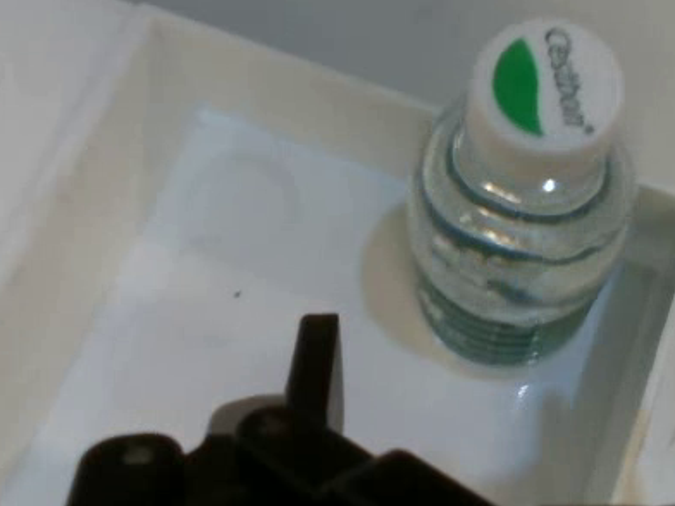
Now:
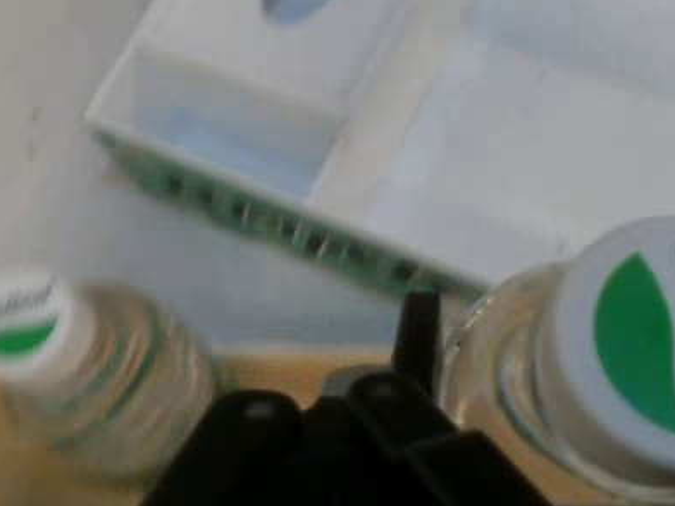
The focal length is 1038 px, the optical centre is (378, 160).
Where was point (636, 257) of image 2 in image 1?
moved
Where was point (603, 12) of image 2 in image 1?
[317, 206]
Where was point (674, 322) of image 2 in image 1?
moved
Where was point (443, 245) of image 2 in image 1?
out of view
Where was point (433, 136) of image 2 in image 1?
[97, 381]
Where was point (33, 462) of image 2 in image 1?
out of view
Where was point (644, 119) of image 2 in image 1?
[361, 352]
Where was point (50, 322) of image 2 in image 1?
out of view
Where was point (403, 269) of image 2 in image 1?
out of view
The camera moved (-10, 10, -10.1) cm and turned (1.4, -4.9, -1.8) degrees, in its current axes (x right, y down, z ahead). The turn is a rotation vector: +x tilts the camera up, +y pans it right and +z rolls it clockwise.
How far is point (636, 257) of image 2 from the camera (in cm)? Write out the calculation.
In image 1: it moved, so can't triangulate
Depth by eye: about 13.3 cm
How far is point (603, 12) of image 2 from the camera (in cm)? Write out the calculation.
In image 1: (317, 206)
Lens distortion: small
Without the rotation = (317, 206) rotated by (-1.4, 4.9, 1.8) degrees = (404, 231)
Shift in y = 231 - 12 = 219 px
Pixels from centre = 231 - 160 = 71 px
Depth = (focal length * move down - pixels from centre * move ahead) / shift = (1038 * 10 - 71 * (-10.1)) / 219 = (10380 - (-717.1)) / 219 = 11097.1 / 219 = 50.7 cm
